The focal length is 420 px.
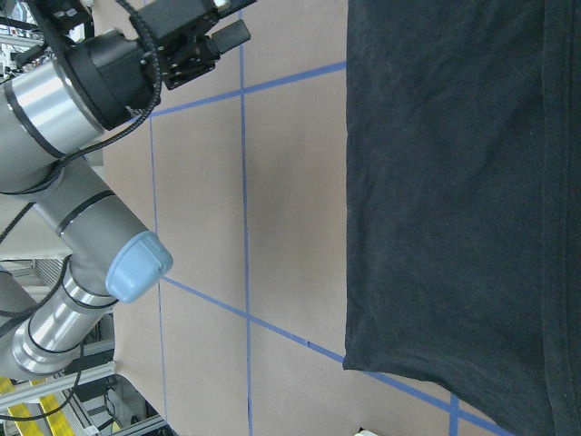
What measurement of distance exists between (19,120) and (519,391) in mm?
492

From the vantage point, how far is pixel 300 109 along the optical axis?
60.2 cm

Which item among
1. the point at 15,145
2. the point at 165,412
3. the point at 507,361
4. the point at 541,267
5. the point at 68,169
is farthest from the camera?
the point at 165,412

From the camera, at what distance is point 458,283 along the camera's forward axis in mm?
429

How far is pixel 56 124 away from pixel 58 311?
0.807ft

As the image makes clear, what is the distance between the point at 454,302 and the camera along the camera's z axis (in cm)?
43.4

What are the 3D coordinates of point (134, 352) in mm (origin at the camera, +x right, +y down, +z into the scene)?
(-465, 404, 1244)

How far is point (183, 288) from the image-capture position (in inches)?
37.35

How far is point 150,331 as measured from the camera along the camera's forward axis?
1.131 meters

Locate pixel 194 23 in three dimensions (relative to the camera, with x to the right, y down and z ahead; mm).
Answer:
(-78, -155, 336)

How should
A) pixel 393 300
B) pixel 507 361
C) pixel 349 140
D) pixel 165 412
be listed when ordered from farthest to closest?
pixel 165 412 > pixel 349 140 > pixel 393 300 > pixel 507 361

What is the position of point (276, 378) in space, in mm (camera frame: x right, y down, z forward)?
(-25, 271, 704)

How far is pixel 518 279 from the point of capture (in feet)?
1.263

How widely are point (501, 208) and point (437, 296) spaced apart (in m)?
0.116

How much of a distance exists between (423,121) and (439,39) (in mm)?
80

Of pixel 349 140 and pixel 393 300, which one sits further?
pixel 349 140

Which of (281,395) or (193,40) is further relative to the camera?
(281,395)

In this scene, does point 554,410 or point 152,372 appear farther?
point 152,372

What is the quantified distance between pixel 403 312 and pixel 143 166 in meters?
0.807

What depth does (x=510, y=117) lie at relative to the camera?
37.8 centimetres

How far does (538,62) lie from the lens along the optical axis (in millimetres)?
359

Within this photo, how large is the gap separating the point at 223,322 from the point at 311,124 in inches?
17.43

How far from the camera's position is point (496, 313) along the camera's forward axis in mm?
401
